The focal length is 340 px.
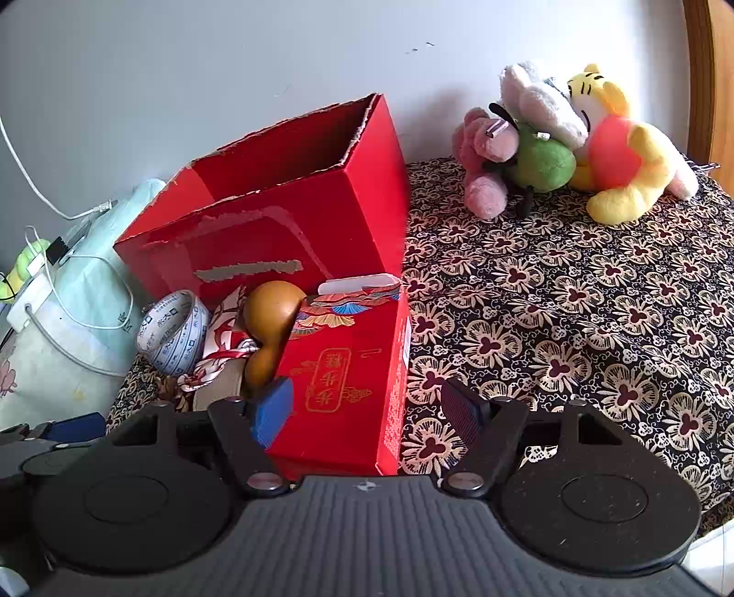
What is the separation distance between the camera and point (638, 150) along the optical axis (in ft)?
0.735

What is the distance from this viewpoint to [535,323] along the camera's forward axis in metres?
0.242

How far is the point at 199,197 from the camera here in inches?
17.47

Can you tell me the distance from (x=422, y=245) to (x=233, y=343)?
0.688ft

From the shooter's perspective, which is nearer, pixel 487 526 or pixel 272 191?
pixel 487 526

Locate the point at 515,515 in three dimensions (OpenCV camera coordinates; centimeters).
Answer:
(2.4, 3.6, 4.4)

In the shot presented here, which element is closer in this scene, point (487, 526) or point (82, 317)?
point (487, 526)

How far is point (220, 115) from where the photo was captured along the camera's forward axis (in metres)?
0.460

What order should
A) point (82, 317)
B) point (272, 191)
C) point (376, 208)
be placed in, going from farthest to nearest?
point (82, 317)
point (376, 208)
point (272, 191)

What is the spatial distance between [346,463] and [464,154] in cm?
34.7

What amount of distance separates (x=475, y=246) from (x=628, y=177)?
0.184 meters

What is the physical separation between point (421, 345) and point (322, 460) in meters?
0.125

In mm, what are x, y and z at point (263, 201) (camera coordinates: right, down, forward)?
(-83, -74, 237)

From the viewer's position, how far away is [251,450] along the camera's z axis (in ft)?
0.212

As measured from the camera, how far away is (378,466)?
0.535ft

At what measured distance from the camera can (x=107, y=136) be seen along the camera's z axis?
1.512ft

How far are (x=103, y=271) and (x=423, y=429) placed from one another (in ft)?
1.650

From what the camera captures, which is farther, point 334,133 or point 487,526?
point 334,133

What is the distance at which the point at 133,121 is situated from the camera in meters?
0.449

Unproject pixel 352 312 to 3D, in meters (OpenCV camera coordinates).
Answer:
(-0.016, 0.009, 0.246)

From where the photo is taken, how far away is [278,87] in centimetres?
43.2

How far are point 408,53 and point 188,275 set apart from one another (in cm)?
41.3

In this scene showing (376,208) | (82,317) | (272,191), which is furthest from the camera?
(82,317)
